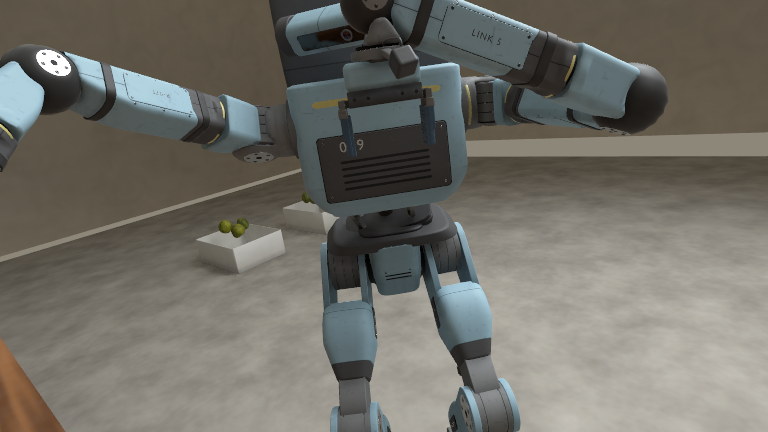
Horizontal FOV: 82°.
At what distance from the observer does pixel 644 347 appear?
1984mm

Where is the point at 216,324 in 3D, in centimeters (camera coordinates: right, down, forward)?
(-105.5, 68.3, 276.2)

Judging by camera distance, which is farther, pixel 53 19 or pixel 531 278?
pixel 53 19

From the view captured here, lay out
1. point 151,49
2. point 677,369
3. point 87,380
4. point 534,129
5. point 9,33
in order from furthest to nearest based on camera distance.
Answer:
point 534,129, point 151,49, point 9,33, point 87,380, point 677,369

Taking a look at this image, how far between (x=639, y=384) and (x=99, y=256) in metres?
4.86

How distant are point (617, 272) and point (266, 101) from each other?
6.43m

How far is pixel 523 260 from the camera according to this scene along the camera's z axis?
303.9 cm

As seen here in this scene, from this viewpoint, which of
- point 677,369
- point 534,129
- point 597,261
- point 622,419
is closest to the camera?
point 622,419

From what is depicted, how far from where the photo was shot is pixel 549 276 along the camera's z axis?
276.1 cm

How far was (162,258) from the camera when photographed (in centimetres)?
419.2

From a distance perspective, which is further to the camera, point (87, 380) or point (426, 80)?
point (87, 380)

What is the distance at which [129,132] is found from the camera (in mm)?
6007

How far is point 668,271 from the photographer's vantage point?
8.577 ft

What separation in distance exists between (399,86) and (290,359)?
2020 mm

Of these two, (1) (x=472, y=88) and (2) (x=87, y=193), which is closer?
(1) (x=472, y=88)

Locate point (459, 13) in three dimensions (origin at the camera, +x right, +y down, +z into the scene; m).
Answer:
(0.091, -0.244, 0.529)

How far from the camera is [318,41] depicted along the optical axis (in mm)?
927

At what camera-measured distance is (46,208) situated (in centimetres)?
538.5

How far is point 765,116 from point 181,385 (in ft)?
23.89

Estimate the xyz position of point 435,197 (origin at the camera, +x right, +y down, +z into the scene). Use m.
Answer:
(0.120, -0.043, 1.025)

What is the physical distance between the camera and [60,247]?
16.783ft

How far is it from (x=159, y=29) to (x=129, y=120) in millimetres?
6543

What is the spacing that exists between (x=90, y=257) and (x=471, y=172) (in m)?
4.55
